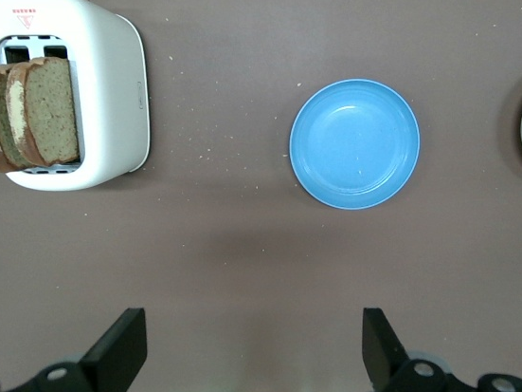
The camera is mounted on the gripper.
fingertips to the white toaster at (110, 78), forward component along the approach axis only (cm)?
27.7 cm or so.
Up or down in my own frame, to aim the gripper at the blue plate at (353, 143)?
In the gripper's own frame, pointing straight at the blue plate at (353, 143) requires the gripper to move up.
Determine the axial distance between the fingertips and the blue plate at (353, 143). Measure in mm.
About 418 mm along the axis.
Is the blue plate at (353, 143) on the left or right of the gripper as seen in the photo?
Right for the blue plate at (353, 143).
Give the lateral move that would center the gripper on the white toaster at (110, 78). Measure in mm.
For the white toaster at (110, 78): 188 mm to the left.
